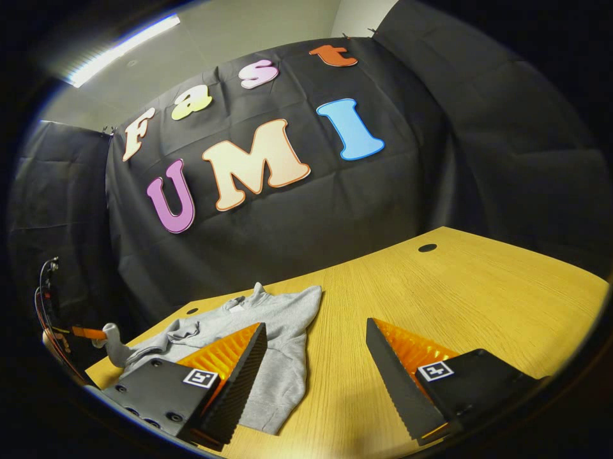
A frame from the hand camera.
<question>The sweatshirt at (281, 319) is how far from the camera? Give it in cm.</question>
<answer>about 38.7 cm</answer>
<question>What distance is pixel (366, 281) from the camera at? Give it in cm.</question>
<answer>about 46.9 cm</answer>
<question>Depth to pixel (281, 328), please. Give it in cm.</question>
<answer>about 33.9 cm</answer>
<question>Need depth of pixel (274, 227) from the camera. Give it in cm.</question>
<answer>about 72.6 cm</answer>
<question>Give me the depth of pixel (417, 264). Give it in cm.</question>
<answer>about 44.0 cm</answer>
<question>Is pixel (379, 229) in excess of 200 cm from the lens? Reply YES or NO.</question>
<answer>NO</answer>
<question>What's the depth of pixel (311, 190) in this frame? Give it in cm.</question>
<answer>about 70.4 cm</answer>
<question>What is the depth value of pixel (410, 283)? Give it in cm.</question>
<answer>about 37.1 cm</answer>
